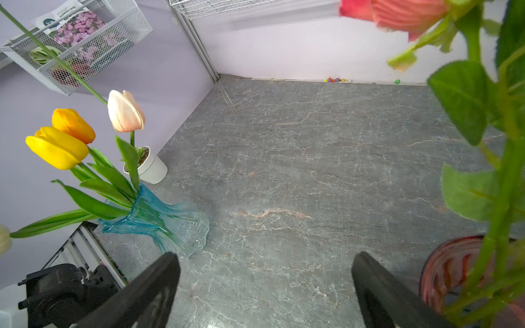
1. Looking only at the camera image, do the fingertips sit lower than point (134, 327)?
no
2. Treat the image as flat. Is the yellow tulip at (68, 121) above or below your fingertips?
above
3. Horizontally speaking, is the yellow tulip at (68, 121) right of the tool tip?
no
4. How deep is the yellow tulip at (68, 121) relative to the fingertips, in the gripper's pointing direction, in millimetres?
140 mm
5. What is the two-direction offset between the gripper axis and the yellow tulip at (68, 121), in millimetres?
left by 224 mm, up by 31 mm
